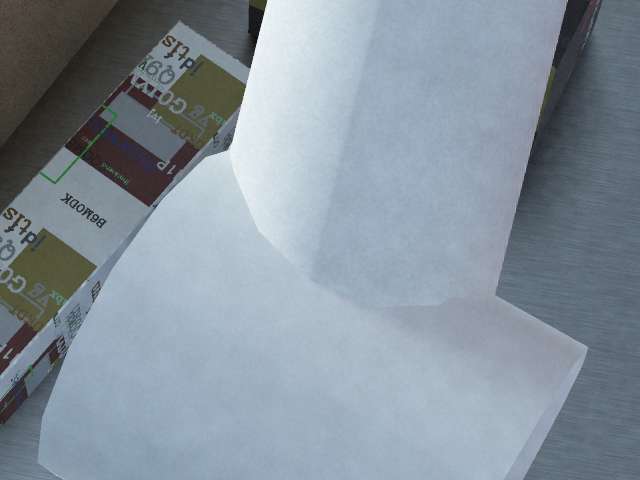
The direct distance between the surface at column 5, row 211 and the surface at column 227, row 56 works out to 10.7 cm.
The direct distance between the surface at column 257, row 27 and the surface at column 1, row 415 works out to 19.6 cm.
The direct distance between the surface at column 215, row 453 and the surface at column 43, row 22 works out to 43.0 cm.
Comparing the surface at column 43, row 22 and the surface at column 215, row 453, the more distant object is the surface at column 43, row 22.
The picture puts the surface at column 257, row 27 at a depth of 83.9 cm.
The surface at column 5, row 211 has a depth from the camera of 76.4 cm.
The surface at column 1, row 415 is at a depth of 76.1 cm.
